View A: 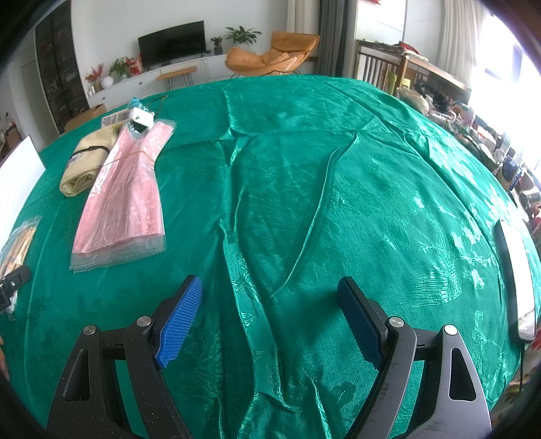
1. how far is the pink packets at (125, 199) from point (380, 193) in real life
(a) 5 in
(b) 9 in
b
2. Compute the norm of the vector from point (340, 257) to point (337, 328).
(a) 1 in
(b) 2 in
b
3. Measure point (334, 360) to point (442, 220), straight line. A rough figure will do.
6 in
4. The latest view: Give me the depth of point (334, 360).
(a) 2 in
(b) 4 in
b
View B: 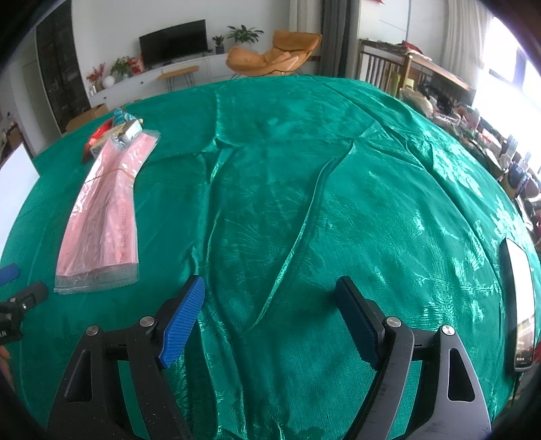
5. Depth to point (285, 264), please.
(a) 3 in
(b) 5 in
b
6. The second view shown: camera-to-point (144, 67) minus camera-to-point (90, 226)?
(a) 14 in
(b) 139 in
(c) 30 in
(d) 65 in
d
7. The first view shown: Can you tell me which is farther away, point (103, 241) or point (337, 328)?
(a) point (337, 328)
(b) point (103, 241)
b
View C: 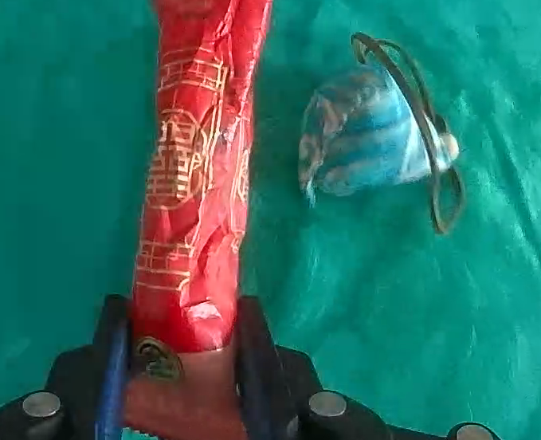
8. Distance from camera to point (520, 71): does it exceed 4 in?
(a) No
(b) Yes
b
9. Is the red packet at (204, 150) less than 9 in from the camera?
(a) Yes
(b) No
a
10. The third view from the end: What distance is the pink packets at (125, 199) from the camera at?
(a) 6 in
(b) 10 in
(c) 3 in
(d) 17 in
a
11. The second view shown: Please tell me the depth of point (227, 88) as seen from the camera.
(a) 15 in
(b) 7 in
a
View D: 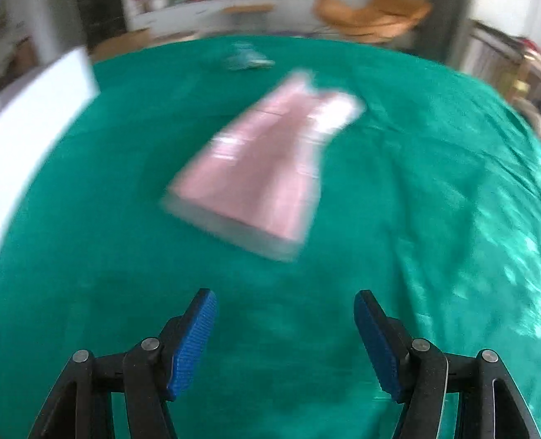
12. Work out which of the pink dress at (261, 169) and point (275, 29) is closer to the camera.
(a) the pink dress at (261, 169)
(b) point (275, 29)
a
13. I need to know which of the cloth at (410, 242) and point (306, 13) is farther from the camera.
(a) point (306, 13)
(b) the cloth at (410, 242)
a
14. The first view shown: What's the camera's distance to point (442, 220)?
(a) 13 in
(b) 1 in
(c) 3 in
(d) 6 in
d
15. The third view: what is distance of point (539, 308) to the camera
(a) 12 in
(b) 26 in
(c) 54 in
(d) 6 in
d
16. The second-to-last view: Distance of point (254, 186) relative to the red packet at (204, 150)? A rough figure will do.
2 in
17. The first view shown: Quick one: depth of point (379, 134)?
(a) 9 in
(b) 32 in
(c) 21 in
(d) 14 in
a
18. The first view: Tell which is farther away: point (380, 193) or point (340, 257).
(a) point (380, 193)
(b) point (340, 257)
a
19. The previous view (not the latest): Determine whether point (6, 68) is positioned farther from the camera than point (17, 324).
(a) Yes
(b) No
a
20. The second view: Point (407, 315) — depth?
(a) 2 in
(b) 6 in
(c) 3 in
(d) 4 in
d
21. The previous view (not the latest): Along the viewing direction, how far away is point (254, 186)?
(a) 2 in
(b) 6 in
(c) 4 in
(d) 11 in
b
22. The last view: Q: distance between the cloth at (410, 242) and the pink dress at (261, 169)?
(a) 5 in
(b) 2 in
a
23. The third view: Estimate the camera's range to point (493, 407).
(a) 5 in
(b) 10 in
a
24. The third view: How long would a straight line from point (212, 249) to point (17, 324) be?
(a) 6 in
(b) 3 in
b
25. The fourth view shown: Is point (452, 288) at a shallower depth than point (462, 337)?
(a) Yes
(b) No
b
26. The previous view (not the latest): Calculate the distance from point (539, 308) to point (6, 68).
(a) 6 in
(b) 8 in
b
